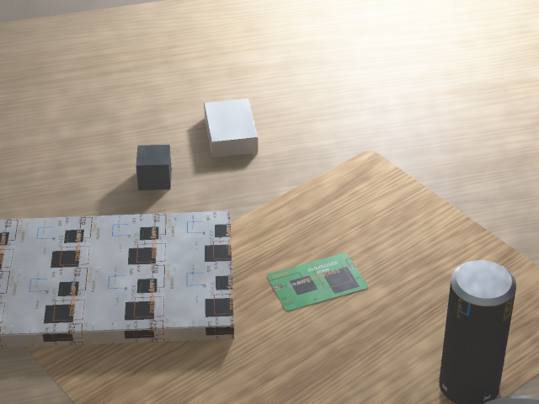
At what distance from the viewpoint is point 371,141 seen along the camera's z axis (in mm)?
1382

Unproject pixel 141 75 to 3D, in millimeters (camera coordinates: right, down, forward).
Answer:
(-151, -150, 1484)

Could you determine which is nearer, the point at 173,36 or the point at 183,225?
the point at 183,225

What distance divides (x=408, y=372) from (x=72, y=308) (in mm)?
314

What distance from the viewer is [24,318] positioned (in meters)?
1.157

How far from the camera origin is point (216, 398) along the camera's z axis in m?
1.104

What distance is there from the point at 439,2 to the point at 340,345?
613 millimetres

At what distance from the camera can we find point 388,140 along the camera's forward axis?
54.45 inches

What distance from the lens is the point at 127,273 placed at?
3.942ft

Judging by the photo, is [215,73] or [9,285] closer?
[9,285]

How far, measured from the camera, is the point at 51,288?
1187 mm

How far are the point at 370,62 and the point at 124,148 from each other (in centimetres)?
32.4

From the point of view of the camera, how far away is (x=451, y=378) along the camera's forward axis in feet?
3.529

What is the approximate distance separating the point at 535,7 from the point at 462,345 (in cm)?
68.1

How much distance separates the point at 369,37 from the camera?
154.1cm

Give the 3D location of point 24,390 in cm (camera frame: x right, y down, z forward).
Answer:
(-21.7, 16.8, 111.4)

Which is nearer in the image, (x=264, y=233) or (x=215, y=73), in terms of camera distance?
(x=264, y=233)
